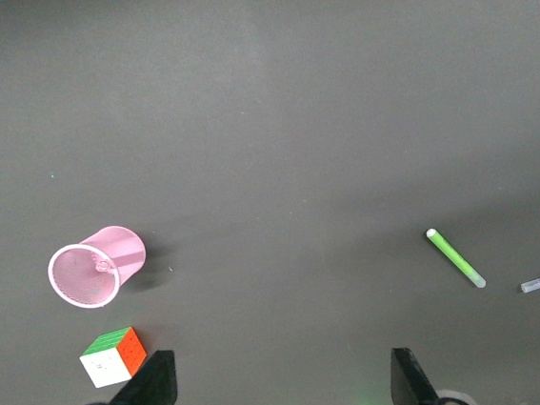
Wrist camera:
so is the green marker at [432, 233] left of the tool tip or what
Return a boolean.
false
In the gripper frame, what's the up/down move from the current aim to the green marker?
1.0 in up
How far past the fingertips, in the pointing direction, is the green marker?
15.4 in
